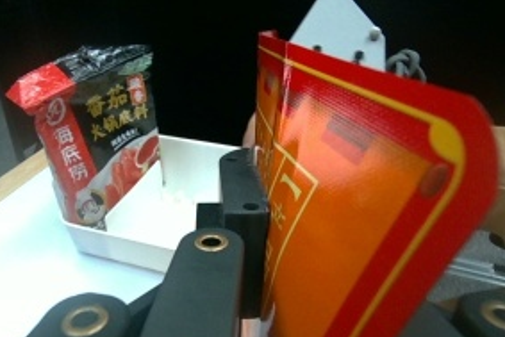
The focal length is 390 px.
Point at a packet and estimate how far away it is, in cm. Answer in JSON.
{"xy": [84, 95], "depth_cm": 36.6}
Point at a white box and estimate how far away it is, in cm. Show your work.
Location: (150, 220)
Edges: (99, 256), (230, 146)
Apparent size = sqrt((230 - 99)^2 + (256 - 146)^2) = 171 px
Actual size ≈ 19.1 cm
Depth = focal length * actual size / apparent size = 390 * 19.1 / 171 = 43.6 cm
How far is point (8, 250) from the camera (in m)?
0.442
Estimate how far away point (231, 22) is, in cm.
74.3
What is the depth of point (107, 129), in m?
0.406
